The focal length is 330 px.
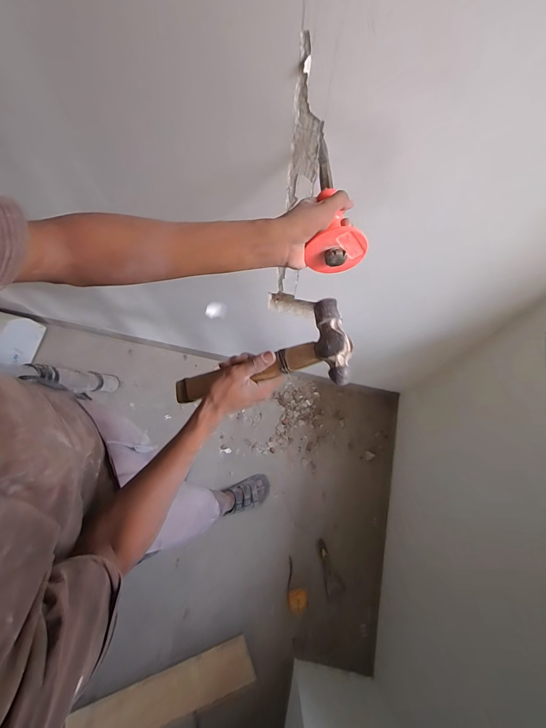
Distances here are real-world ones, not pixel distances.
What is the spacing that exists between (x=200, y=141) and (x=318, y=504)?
51.66 inches

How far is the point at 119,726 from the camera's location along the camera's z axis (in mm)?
1111

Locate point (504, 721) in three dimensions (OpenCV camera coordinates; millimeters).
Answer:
(358, 554, 508)

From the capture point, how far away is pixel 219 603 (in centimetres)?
127.0

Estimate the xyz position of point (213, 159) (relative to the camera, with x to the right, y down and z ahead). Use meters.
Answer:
(-0.093, -0.321, 0.517)

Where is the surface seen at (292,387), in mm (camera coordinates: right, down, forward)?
(90, 109, 1532)

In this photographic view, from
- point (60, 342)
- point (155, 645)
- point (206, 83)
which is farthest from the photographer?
point (60, 342)

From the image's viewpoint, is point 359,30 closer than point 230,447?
Yes

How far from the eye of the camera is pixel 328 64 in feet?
1.324

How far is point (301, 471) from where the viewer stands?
4.720 feet

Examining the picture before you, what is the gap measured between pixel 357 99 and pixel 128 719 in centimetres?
181.2

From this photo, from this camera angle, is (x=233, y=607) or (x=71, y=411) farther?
(x=233, y=607)

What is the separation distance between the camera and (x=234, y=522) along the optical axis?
1.414 metres

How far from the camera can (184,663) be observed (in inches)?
46.89

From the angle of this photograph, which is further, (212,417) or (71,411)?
(71,411)

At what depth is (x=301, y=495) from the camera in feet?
4.669

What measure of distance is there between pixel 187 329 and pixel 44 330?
846 mm

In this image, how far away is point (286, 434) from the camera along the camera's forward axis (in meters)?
1.472

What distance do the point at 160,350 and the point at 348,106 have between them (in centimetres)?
136.7

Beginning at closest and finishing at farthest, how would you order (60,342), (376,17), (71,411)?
(376,17), (71,411), (60,342)

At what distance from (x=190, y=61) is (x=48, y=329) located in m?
1.511

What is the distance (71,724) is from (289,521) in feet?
3.230

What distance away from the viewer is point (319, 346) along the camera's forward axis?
0.412 m
